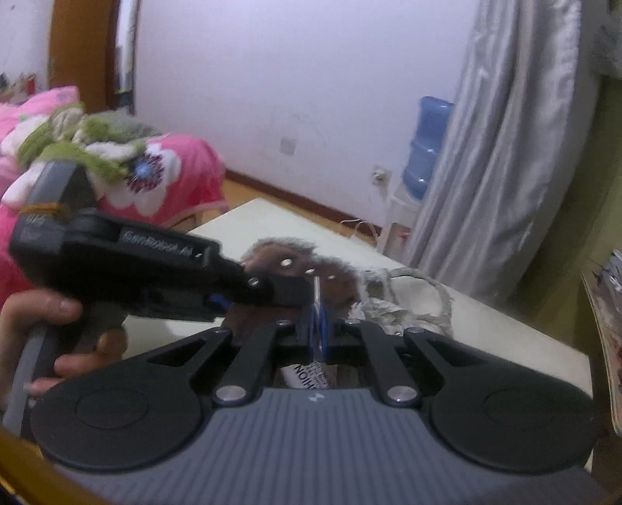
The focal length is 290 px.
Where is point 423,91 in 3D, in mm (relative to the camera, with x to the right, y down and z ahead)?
(445, -630, 1027)

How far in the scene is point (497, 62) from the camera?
562 mm

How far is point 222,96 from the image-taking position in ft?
5.12

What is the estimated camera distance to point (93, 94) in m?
2.18

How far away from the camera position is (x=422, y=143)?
96.7cm

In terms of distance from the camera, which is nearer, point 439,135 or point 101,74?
point 439,135

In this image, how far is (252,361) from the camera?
6.9 cm

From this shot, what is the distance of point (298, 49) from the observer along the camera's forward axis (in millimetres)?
1205

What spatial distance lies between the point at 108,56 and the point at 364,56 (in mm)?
2994

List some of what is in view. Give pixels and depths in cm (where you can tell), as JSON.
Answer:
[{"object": "blue water bottle", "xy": [426, 148]}, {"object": "shoe", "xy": [296, 264]}, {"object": "table", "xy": [272, 222], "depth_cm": 40.6}]

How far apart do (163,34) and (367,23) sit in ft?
5.30

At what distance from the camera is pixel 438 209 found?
0.90m

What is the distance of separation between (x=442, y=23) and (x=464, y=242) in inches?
34.84

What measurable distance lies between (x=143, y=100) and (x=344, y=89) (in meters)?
1.88

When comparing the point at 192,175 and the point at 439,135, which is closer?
the point at 192,175

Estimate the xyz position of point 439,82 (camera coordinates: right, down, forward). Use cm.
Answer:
(50.1, -65.1, 97.1)

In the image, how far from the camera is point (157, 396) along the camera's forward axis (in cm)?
5.1

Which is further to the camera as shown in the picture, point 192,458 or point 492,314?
point 492,314
